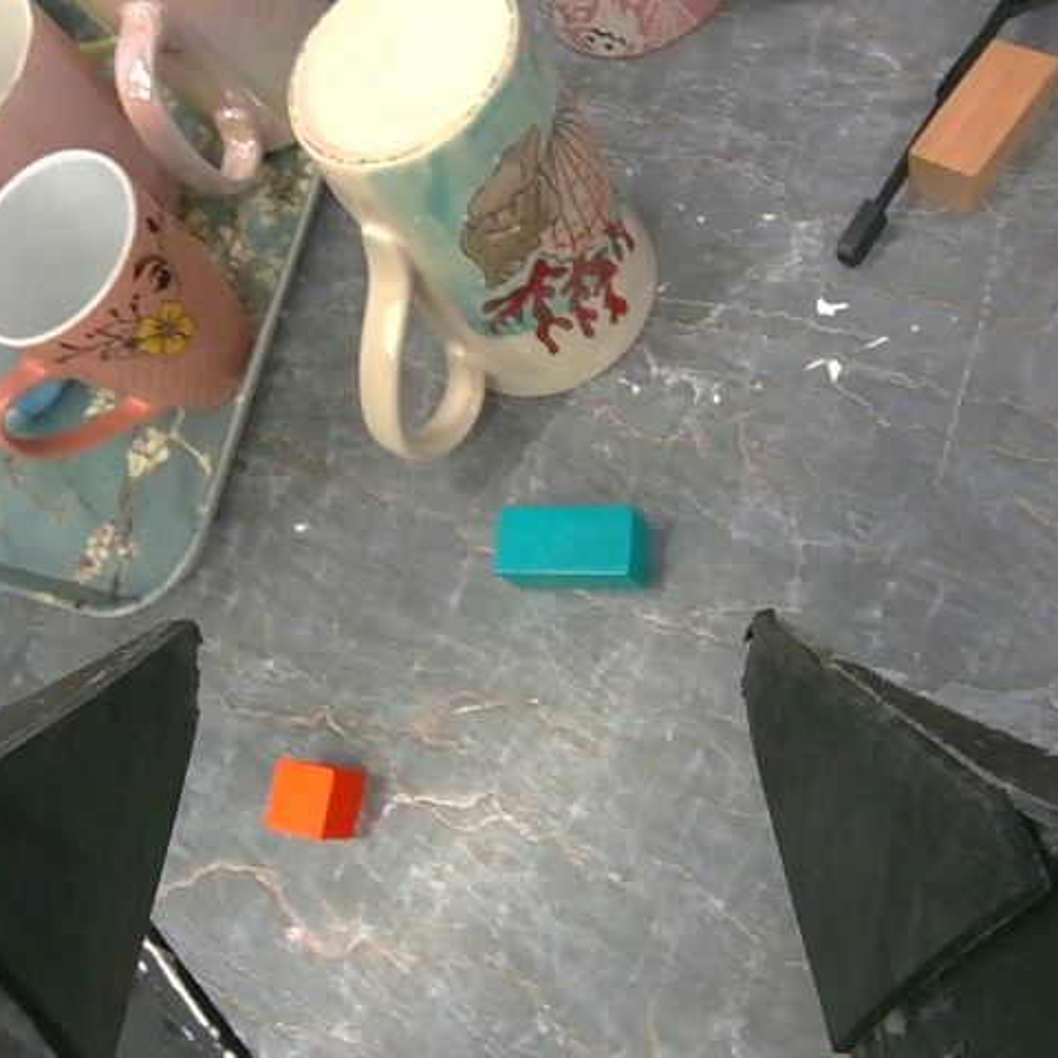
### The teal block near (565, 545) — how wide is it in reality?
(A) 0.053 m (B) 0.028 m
(B)

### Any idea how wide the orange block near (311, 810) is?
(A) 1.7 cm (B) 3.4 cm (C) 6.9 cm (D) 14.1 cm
(B)

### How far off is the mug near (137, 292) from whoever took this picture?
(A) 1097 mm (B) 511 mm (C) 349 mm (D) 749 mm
(C)

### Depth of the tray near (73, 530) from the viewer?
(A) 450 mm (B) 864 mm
(A)

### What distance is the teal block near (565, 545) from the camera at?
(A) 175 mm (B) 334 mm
(B)

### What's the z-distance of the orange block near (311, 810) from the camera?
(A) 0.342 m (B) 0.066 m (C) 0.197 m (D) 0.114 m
(A)

